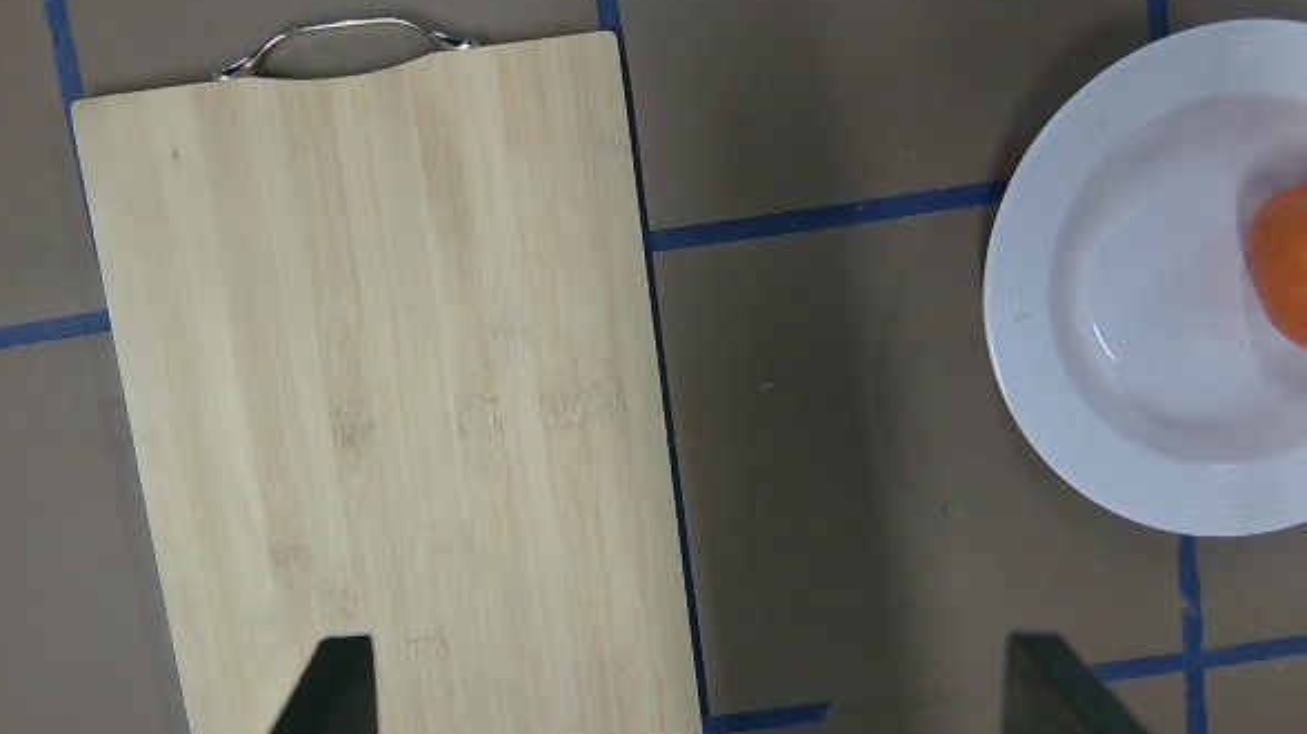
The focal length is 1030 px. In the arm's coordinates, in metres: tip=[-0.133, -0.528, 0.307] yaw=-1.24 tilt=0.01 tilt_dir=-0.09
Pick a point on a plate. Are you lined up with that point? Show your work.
Plate: pixel (1145, 374)
Spot straight below the gripper: (630, 347)
Offset right in the image ~ 0.234 m
Offset up in the image ~ -0.015 m
Image right, in the arm's axes = (cos(yaw), sin(yaw)) = (cos(-1.24), sin(-1.24)) = (0.325, -0.946)
Image up, in the arm's axes = (-sin(yaw), cos(yaw)) = (0.946, 0.325)
Move = offset right * image right + offset up * image up = 0.234 * (0.325, -0.946) + (-0.015) * (0.946, 0.325) = (0.062, -0.226) m
New position = tip + move = (-0.133, -0.528) + (0.062, -0.226) = (-0.071, -0.754) m
Length of the move = sqrt(0.062**2 + (-0.226)**2) = 0.234 m
Lined up (within 0.02 m)? 0.234 >= 0.02, so no
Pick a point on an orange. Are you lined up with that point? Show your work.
Orange: pixel (1270, 236)
Spot straight below the gripper: (630, 347)
Offset right in the image ~ 0.268 m
Offset up in the image ~ 0.048 m
Image right, in the arm's axes = (cos(yaw), sin(yaw)) = (cos(-1.24), sin(-1.24)) = (0.325, -0.946)
Image up, in the arm's axes = (-sin(yaw), cos(yaw)) = (0.946, 0.325)
Move = offset right * image right + offset up * image up = 0.268 * (0.325, -0.946) + 0.048 * (0.946, 0.325) = (0.133, -0.238) m
New position = tip + move = (-0.133, -0.528) + (0.133, -0.238) = (0.000, -0.766) m
Length of the move = sqrt(0.133**2 + (-0.238)**2) = 0.273 m
Lined up (within 0.02 m)? 0.273 >= 0.02, so no
